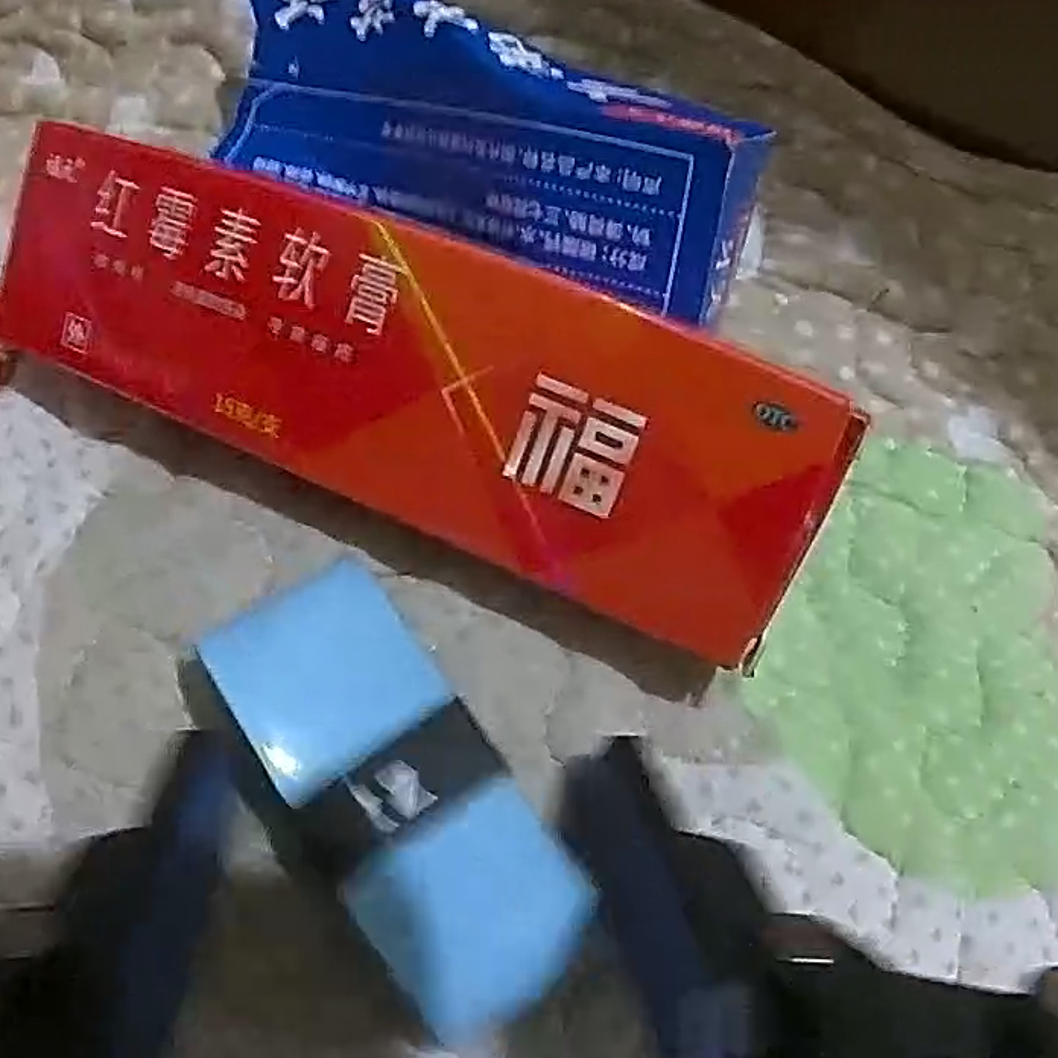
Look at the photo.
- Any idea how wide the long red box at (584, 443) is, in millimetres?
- Approximately 39 millimetres
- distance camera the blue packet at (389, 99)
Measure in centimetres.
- Approximately 15.3 centimetres
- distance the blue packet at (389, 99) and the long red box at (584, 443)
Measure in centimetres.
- Approximately 7.7 centimetres
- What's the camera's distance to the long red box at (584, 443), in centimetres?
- Approximately 11.9 centimetres
